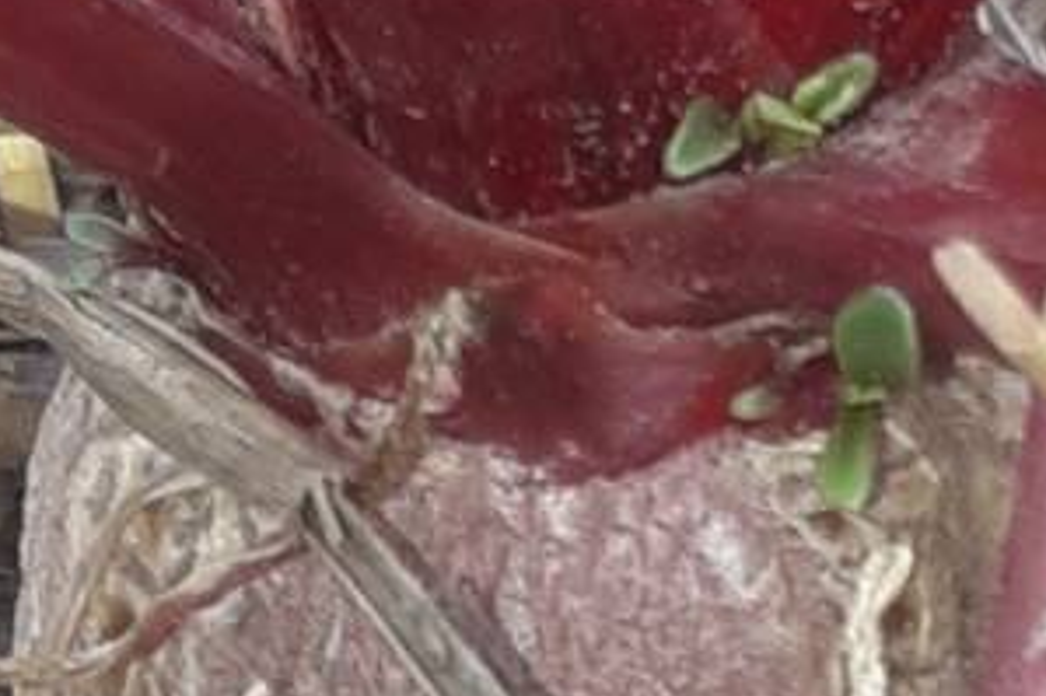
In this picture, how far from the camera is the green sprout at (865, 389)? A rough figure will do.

35 centimeters.

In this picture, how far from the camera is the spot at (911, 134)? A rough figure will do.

35 centimeters.

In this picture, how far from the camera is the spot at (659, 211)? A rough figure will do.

35 centimeters.

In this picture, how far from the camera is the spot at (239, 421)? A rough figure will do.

36 centimeters.

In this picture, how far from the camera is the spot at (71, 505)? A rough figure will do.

39 centimeters.

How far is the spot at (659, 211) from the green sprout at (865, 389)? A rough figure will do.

2 centimeters.

